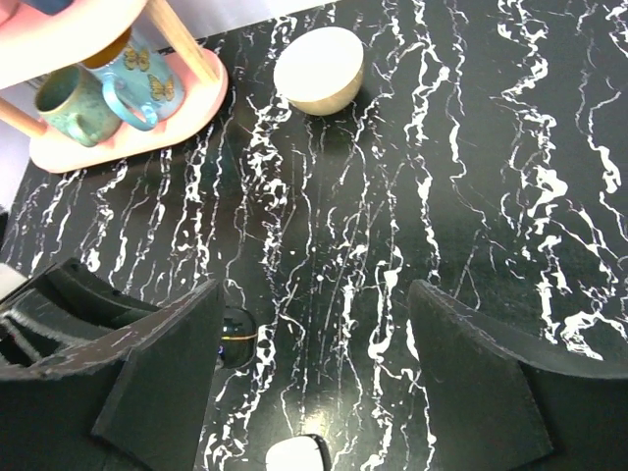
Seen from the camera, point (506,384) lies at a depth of 0.071m.
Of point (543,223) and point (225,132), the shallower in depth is point (543,223).
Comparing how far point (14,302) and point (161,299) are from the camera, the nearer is point (14,302).
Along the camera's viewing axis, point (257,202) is 0.505m out.
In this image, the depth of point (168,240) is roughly 0.532m.
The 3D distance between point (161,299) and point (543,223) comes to 0.455m.
